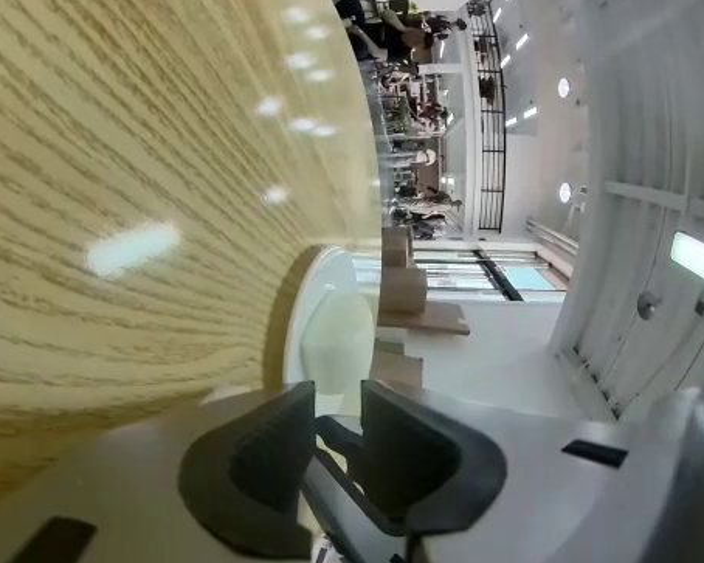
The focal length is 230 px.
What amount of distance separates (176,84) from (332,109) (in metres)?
0.152

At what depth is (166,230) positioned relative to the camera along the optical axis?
58mm

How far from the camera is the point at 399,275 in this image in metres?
2.818

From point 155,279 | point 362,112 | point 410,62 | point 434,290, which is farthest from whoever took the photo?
point 434,290

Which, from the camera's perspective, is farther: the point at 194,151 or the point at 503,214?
the point at 503,214

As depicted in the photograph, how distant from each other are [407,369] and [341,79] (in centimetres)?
258.4

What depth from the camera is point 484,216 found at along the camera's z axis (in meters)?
6.188

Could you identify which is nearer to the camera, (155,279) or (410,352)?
(155,279)

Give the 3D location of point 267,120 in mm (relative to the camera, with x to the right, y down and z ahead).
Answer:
(-40, -77, 94)

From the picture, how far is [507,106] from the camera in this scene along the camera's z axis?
4.806 meters

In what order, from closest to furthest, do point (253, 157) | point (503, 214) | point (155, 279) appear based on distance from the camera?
point (155, 279) < point (253, 157) < point (503, 214)

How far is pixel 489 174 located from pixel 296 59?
7.316 m

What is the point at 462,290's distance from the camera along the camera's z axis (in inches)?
165.20

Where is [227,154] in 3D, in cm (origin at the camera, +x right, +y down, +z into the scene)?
(-4.7, -4.8, 7.5)

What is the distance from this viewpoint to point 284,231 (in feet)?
0.404

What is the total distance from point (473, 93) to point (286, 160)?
24.647 ft

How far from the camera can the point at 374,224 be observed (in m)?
0.380

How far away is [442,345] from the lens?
2.703 meters

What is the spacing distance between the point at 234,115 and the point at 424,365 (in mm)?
2736

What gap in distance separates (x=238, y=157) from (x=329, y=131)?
0.381ft

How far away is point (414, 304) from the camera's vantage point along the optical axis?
276.6 cm

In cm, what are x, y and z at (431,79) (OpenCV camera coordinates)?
(235.2, -567.8, 520.1)
